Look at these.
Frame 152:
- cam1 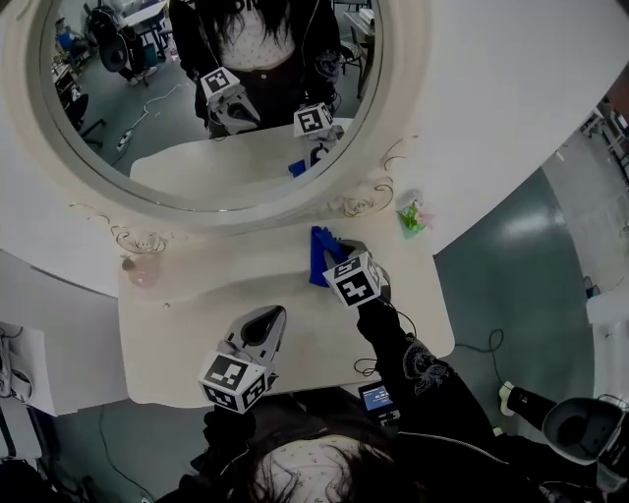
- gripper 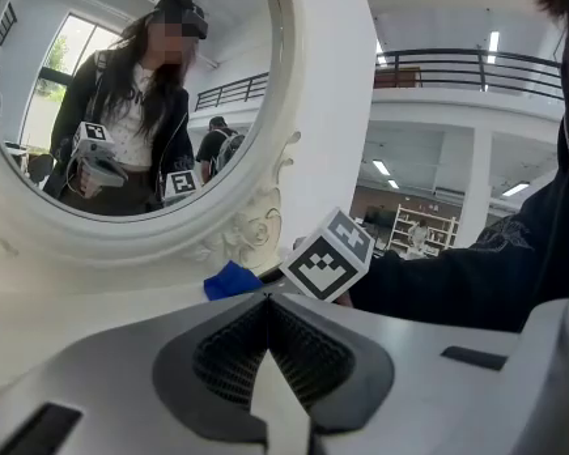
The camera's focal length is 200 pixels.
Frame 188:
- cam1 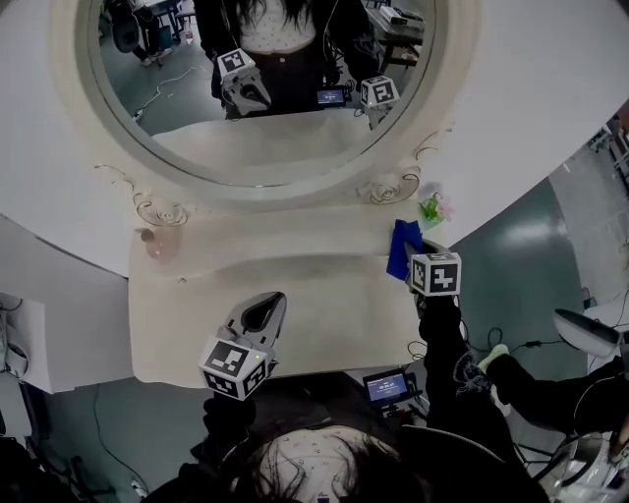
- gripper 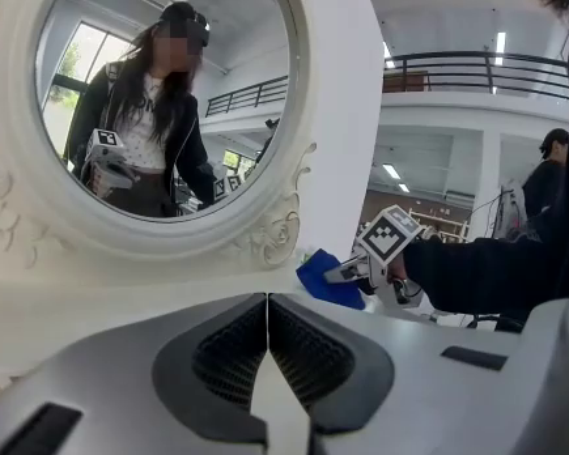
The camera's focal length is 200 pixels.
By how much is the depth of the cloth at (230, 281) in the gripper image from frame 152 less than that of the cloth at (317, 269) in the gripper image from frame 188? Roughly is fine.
129 mm

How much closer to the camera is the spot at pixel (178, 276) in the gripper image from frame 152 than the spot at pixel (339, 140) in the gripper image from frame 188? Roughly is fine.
269 mm

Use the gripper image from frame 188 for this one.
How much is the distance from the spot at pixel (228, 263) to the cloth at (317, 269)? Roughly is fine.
183 mm

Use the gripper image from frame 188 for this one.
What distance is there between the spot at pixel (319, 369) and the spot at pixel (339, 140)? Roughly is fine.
604 mm

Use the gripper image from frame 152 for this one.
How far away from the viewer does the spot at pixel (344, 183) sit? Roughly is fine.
750 mm

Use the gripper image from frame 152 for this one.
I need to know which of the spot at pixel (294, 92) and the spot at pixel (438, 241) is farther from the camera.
the spot at pixel (438, 241)

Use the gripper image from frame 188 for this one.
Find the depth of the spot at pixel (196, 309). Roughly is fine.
87 mm

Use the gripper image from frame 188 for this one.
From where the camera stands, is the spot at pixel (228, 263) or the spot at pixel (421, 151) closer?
the spot at pixel (228, 263)

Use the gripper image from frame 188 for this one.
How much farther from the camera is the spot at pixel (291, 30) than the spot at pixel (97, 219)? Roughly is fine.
145 mm

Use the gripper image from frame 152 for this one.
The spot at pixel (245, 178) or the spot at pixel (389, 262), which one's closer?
the spot at pixel (389, 262)

